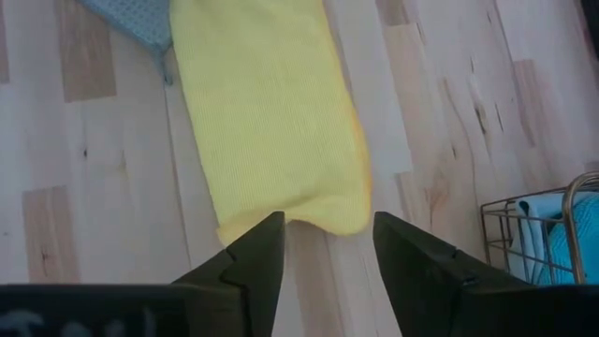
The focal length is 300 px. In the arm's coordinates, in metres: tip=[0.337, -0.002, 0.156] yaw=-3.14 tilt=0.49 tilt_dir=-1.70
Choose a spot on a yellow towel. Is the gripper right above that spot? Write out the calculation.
Yellow towel: at (277, 129)
Where the gripper would land: (301, 213)
Gap right in the image ≈ -0.022 m
Gap up in the image ≈ 0.073 m
Image right, in the arm's axes = (cos(yaw), sin(yaw)) = (cos(-3.14), sin(-3.14)) = (-1.000, -0.002)
Image up, in the arm's axes = (-sin(yaw), cos(yaw)) = (0.002, -1.000)
Move = gap right × image right + gap up × image up = -0.022 × (-1.000, -0.002) + 0.073 × (0.002, -1.000) = (0.022, -0.073) m
New position = tip + move = (0.337, -0.002) + (0.022, -0.073) = (0.359, -0.075) m
Distance to move = √(0.022² + (-0.073)²) = 0.076 m
Lined up (within 0.02 m)? 0.076 ≥ 0.02, so no
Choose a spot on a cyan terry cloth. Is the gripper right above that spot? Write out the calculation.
Cyan terry cloth: at (138, 17)
Where the gripper would land: (301, 213)
Gap right in the image ≈ -0.156 m
Gap up in the image ≈ 0.182 m
Image right, in the arm's axes = (cos(yaw), sin(yaw)) = (cos(-3.14), sin(-3.14)) = (-1.000, -0.002)
Image up, in the arm's axes = (-sin(yaw), cos(yaw)) = (0.002, -1.000)
Move = gap right × image right + gap up × image up = -0.156 × (-1.000, -0.002) + 0.182 × (0.002, -1.000) = (0.156, -0.182) m
New position = tip + move = (0.337, -0.002) + (0.156, -0.182) = (0.493, -0.184) m
Distance to move = √(0.156² + (-0.182)²) = 0.240 m
Lined up (within 0.02 m)? 0.240 ≥ 0.02, so no
